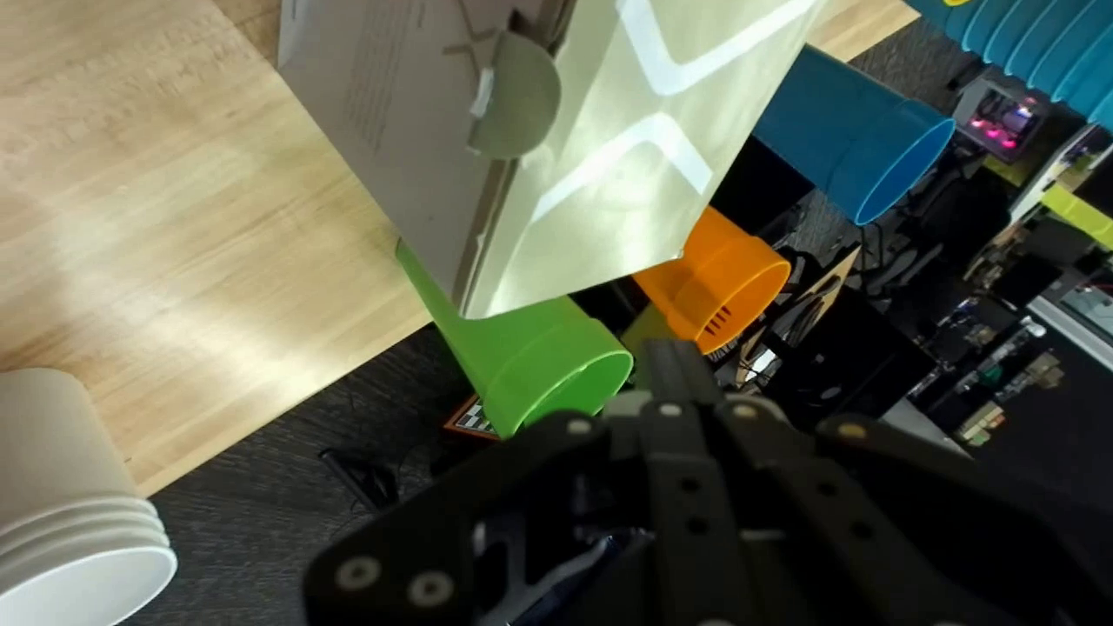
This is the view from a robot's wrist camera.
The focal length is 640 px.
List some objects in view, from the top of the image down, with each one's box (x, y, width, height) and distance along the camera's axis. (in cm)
- cardboard box: [279, 0, 544, 318], 16.6 cm
- blue plastic cup: [1028, 0, 85, 102], 37.6 cm
- blue plastic cup: [1004, 0, 86, 88], 38.6 cm
- blue plastic cup: [755, 46, 200, 179], 42.2 cm
- orange plastic cup: [634, 207, 157, 148], 40.4 cm
- green plastic cup: [397, 243, 236, 195], 33.2 cm
- white cup stack: [0, 369, 177, 257], 25.6 cm

